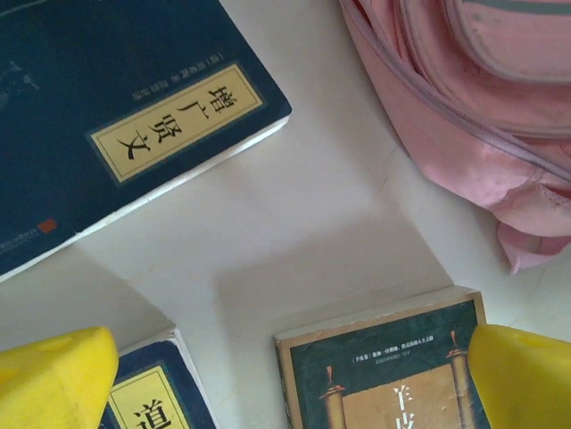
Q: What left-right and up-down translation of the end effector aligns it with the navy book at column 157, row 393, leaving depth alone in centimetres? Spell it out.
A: seven centimetres to the left; ten centimetres down
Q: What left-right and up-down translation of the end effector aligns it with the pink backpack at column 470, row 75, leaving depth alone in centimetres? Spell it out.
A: twelve centimetres to the right; five centimetres up
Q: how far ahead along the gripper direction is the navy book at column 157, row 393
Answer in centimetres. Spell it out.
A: five centimetres
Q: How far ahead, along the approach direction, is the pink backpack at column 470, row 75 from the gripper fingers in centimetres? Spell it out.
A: eighteen centimetres
